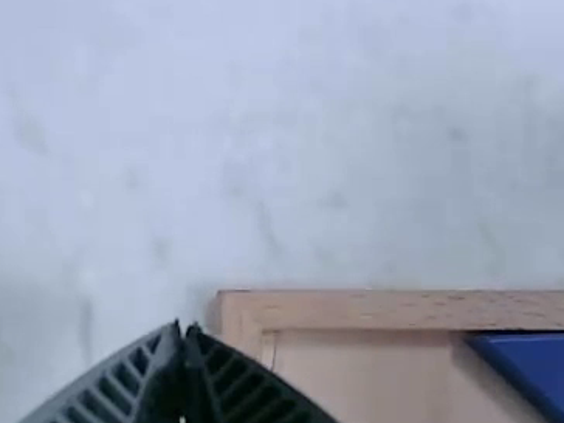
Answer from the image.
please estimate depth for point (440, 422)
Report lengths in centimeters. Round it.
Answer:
17
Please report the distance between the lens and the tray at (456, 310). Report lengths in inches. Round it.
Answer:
7
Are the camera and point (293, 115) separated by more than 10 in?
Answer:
No.
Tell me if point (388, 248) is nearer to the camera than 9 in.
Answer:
Yes.
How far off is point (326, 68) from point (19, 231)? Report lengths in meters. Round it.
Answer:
0.09
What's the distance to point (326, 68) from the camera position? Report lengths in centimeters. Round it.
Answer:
19
